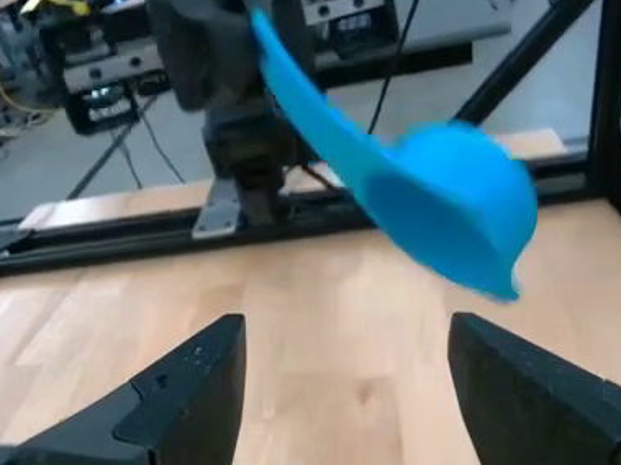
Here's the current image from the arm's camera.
- What distance is pixel (616,159) from the camera at? Roughly is fine.
- 0.52 meters.
- Estimate the camera's range to pixel (379,297). Roughly is fine.
- 0.49 meters.
- I need to know which of pixel (194,408) and pixel (335,370) is farther from the camera.
- Pixel (335,370).
